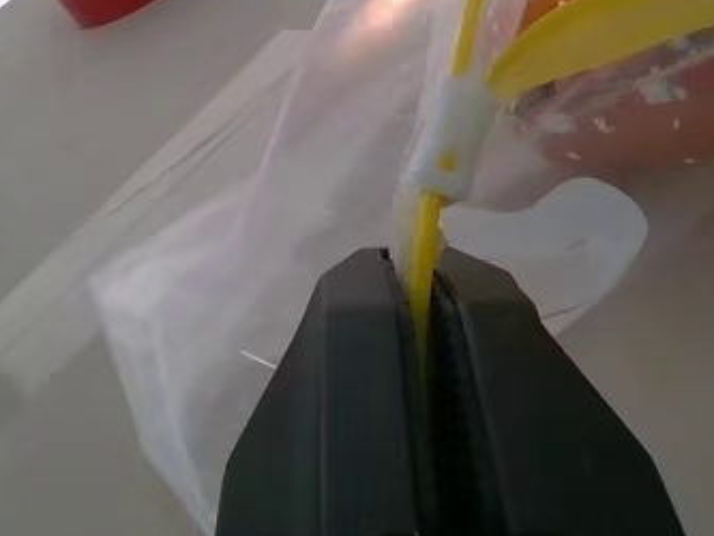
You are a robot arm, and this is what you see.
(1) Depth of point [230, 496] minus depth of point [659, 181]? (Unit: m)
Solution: -0.118
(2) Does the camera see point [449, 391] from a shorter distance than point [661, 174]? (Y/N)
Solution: Y
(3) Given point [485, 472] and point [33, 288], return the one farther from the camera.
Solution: point [33, 288]
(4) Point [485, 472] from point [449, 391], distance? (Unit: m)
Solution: 0.012
